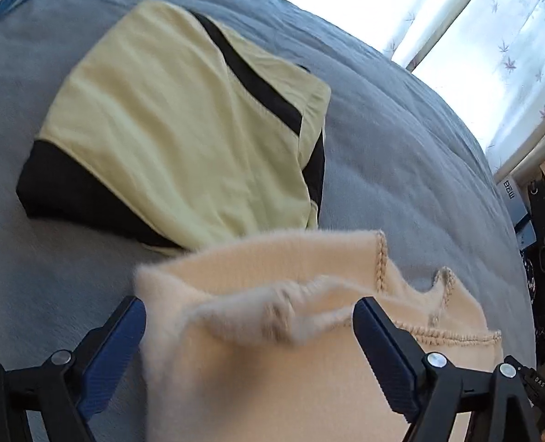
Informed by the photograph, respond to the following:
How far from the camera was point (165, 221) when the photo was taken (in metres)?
0.19

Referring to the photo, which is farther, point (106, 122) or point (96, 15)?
point (96, 15)

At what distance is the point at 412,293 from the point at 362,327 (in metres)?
0.25

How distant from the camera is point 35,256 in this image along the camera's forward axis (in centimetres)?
15.2

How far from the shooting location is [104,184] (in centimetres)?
17.0

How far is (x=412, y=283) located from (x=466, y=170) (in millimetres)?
535

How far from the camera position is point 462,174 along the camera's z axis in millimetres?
613

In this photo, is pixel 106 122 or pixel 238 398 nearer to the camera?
pixel 238 398

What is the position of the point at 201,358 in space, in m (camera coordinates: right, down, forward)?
(-0.042, 0.085, 0.157)

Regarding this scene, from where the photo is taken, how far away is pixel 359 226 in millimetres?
322

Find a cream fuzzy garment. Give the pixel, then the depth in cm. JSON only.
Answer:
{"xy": [294, 372], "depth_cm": 18.4}

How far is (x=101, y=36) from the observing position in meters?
0.27

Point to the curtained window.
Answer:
(523,27)

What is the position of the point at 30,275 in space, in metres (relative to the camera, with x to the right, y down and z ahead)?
(-0.171, 0.039, 0.144)

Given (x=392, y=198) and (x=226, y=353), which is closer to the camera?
(x=226, y=353)

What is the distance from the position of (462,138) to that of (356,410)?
0.94 meters

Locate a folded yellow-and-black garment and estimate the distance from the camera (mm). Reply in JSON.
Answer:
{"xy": [179, 128], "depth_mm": 225}

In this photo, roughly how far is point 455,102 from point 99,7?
4.074ft

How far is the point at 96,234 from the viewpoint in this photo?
18.6 centimetres

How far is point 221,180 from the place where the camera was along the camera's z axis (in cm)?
25.1
